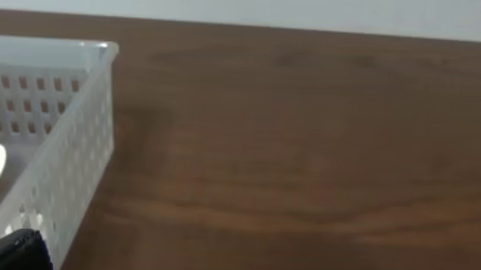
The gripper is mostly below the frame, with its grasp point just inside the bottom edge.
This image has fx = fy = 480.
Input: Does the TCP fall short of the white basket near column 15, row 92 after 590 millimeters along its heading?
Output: no
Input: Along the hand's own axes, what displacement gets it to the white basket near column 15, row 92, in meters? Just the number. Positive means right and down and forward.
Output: [-0.189, 0.077, 0.251]
